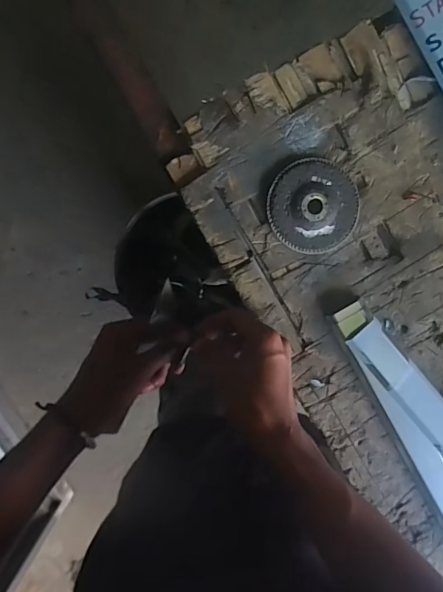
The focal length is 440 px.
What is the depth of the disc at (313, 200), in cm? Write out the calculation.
Endpoints: (312, 156), (312, 255)
Real size ≈ 10.1 cm
Size in the image = 255 - 156 = 99 px
Depth = focal length · real size / size in the image = 440 · 10.1 / 99 = 44.9 cm
